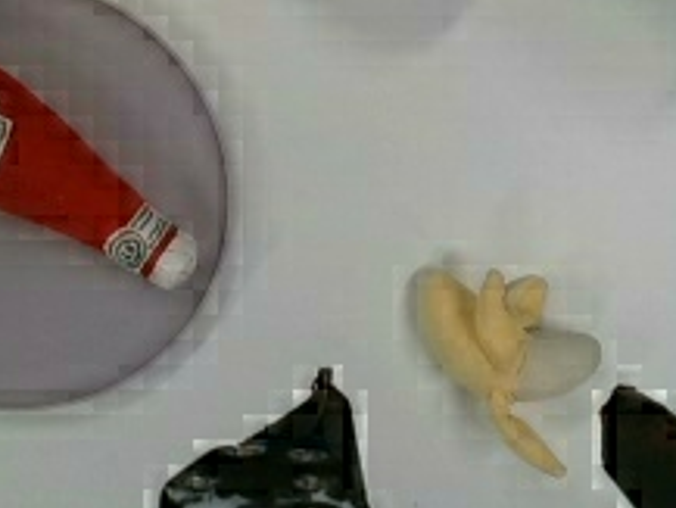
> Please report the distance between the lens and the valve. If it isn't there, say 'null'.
null
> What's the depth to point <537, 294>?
57.1 centimeters.
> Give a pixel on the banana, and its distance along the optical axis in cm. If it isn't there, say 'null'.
<503, 344>, 56.9 centimeters
